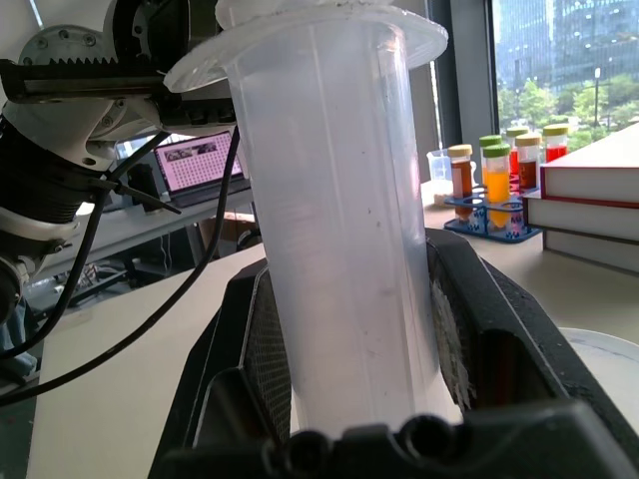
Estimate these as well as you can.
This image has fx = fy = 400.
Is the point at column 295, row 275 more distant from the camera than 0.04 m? Yep
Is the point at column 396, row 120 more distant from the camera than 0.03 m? Yep
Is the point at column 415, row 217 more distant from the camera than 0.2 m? Nope
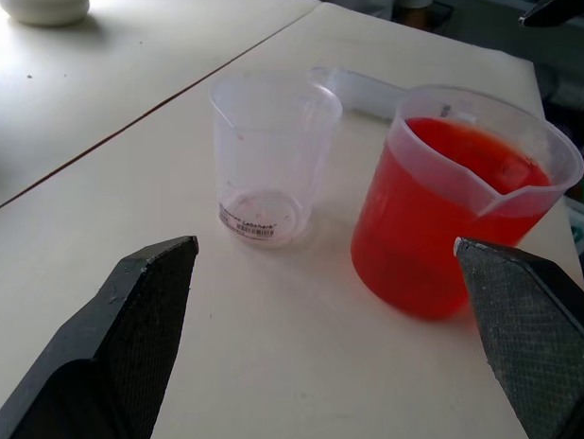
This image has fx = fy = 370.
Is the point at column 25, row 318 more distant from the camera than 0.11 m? Yep
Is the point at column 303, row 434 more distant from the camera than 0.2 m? Nope
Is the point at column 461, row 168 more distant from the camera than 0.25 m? Nope
